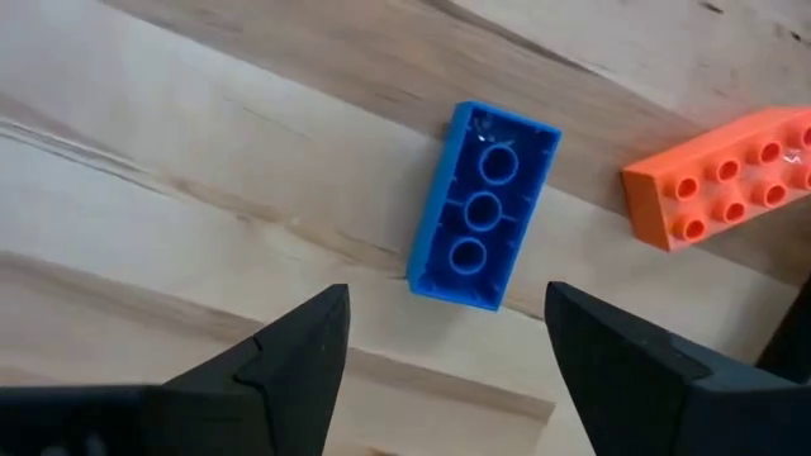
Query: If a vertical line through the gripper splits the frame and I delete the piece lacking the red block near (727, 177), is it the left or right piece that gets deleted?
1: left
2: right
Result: 1: left
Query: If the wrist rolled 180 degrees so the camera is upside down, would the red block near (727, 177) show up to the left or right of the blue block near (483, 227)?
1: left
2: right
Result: 1: left
